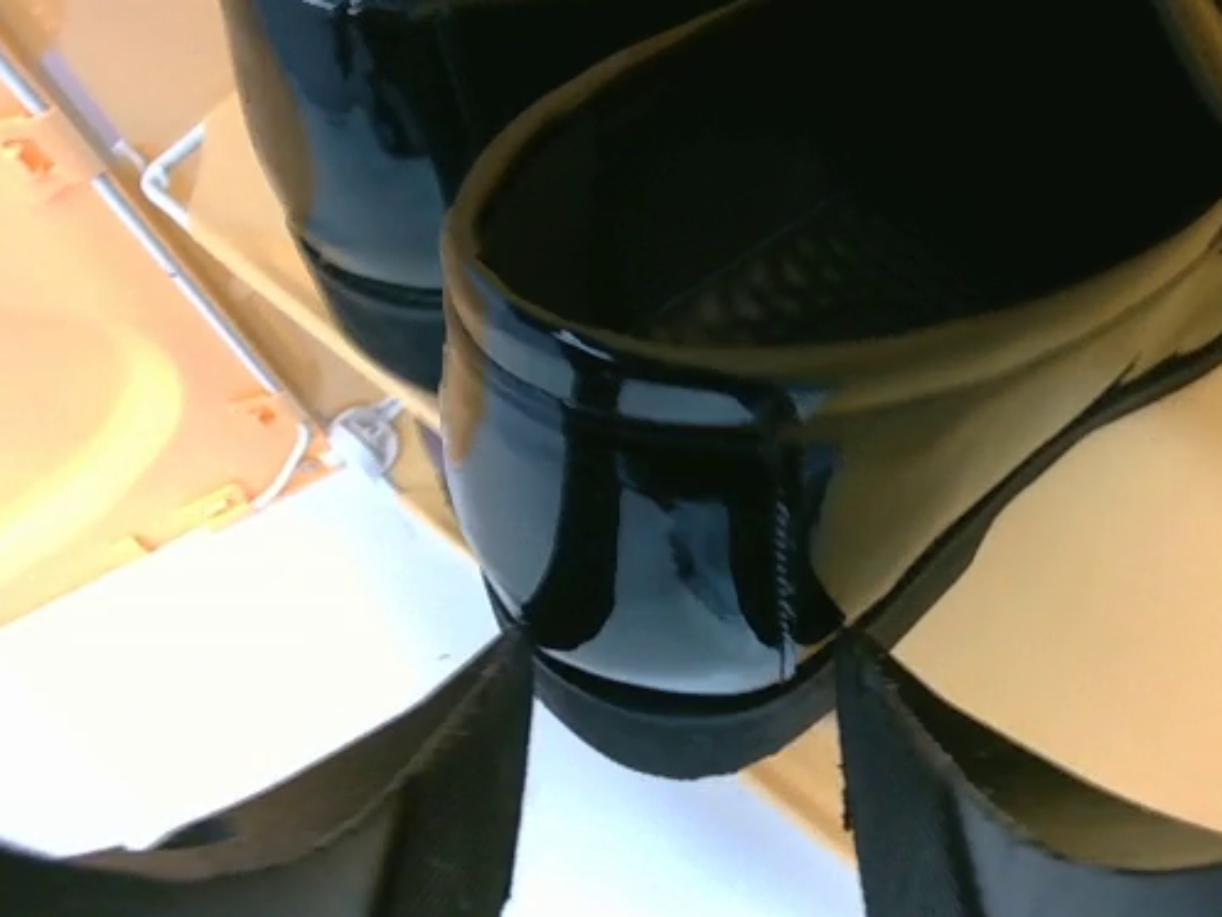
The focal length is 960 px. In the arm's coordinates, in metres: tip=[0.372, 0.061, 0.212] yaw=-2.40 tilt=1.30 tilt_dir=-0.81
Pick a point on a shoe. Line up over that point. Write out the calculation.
Shoe: at (384, 43)
Where the gripper would land: (681, 653)
Error right in the image ≈ -0.041 m
Error up in the image ≈ 0.087 m
Image right, in the arm's axes = (cos(yaw), sin(yaw)) = (cos(-2.40), sin(-2.40)) = (-0.737, -0.675)
Image up, in the arm's axes = (-sin(yaw), cos(yaw)) = (0.675, -0.737)
Move = error right * image right + error up * image up = -0.041 * (-0.737, -0.675) + 0.087 * (0.675, -0.737) = (0.089, -0.036) m
New position = tip + move = (0.372, 0.061) + (0.089, -0.036) = (0.461, 0.025) m
Length of the move = sqrt(0.089^2 + (-0.036)^2) = 0.096 m
Lined up before moving (within 0.02 m)? 0.096 >= 0.02, so no
